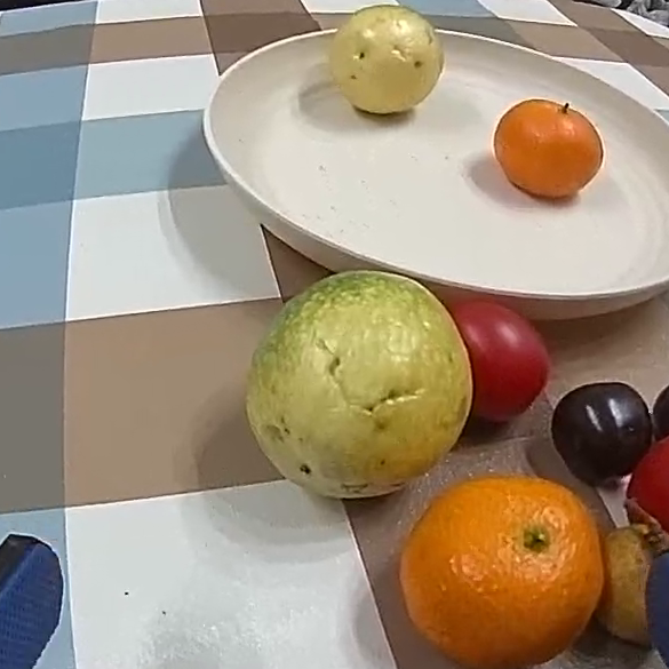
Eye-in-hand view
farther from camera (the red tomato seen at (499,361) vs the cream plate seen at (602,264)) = cream plate
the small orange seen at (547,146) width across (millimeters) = 47
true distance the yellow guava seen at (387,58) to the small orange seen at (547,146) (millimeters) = 81
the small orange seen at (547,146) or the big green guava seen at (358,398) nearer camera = big green guava
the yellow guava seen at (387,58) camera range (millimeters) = 295
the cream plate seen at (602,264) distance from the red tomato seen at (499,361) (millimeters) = 93
